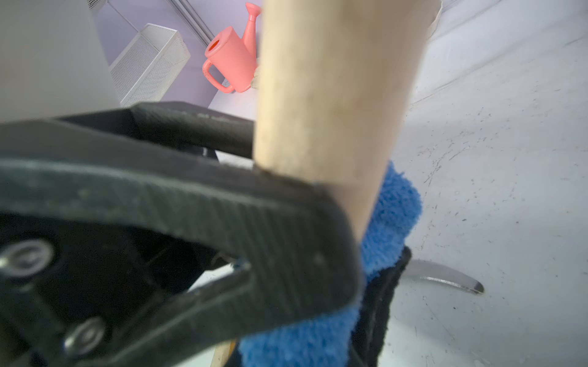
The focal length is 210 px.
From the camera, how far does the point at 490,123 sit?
0.224 metres

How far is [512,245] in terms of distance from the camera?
0.569 ft

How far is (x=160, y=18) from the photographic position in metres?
0.585

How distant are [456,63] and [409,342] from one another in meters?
0.321

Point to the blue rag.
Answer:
(390, 206)

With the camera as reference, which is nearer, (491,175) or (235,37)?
(491,175)

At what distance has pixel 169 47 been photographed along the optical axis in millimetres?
472

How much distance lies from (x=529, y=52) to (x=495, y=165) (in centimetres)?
14.7

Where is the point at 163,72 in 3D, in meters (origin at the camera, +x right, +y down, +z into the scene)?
(-0.296, -0.234, 0.482)

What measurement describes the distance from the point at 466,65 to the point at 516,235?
0.212m

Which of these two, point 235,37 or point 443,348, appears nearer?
point 443,348

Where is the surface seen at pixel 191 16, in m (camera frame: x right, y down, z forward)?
(-0.304, -0.471, 0.635)

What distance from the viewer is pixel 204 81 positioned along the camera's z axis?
2.294 ft

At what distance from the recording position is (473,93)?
249mm

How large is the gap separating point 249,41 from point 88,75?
0.560 meters

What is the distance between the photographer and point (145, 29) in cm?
52.0

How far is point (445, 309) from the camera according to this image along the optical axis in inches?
6.94
